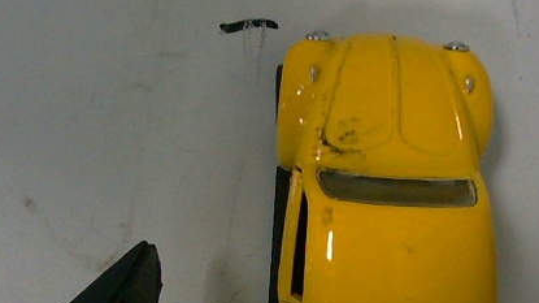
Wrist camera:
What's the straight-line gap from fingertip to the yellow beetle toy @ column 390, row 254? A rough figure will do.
0.01 m

